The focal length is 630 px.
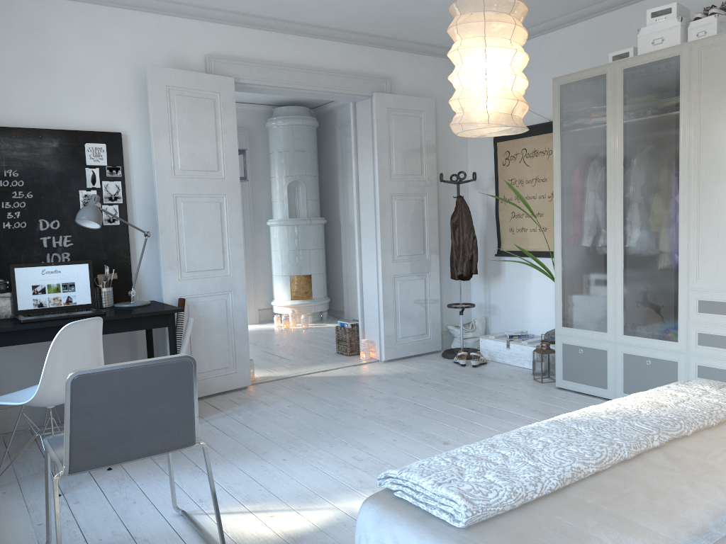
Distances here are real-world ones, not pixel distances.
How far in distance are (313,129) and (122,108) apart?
12.7 ft

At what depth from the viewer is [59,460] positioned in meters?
2.19

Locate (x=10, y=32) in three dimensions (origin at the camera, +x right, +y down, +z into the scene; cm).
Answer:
(-219, -156, 391)

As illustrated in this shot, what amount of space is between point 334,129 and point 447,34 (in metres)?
3.07

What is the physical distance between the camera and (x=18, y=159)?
3.92 m

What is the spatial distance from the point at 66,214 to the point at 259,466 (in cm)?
214

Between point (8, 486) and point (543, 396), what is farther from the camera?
point (543, 396)

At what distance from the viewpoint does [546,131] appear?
526 centimetres

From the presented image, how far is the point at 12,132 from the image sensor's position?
3890 millimetres

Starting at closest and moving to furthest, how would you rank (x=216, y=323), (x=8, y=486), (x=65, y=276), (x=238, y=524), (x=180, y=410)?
(x=180, y=410)
(x=238, y=524)
(x=8, y=486)
(x=65, y=276)
(x=216, y=323)

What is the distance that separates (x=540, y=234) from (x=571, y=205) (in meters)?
1.61

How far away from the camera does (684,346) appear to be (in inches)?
146

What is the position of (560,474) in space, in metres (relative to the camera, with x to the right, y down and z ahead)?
(0.48, 0.47, 1.54)

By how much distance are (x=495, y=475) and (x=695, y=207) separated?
2744 mm

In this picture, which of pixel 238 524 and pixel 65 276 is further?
pixel 65 276

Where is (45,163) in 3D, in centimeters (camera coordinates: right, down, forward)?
(-202, -76, 401)

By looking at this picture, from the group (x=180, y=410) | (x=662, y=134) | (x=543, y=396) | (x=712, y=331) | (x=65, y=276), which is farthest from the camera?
(x=662, y=134)

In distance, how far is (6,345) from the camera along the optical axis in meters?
3.35

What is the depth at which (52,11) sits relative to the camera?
403cm

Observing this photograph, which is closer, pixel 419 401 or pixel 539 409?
pixel 539 409

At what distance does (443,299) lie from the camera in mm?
6027

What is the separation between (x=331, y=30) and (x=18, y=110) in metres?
2.41

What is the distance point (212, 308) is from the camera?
461 cm
